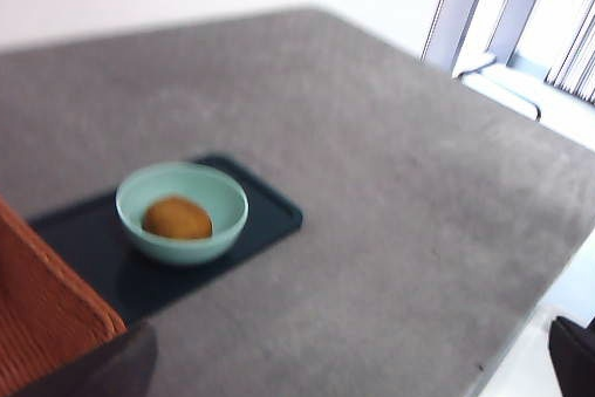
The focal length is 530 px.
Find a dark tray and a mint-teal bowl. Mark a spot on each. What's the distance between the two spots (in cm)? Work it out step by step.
Dark tray: at (84, 232), depth ~ 53.0 cm
Mint-teal bowl: at (204, 185), depth ~ 56.7 cm
Offset in the image plane ~ 11.8 cm
Depth offset = 56.7 - 53.0 = 3.7 cm
Straight-line distance = sqrt(offset in the image plane**2 + depth offset**2) = sqrt(11.8**2 + 3.7**2) = 12.4 cm
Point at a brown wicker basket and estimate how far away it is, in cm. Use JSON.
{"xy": [38, 316], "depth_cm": 41.6}
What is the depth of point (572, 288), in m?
0.658
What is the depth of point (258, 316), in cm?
50.4
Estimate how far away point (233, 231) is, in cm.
50.9
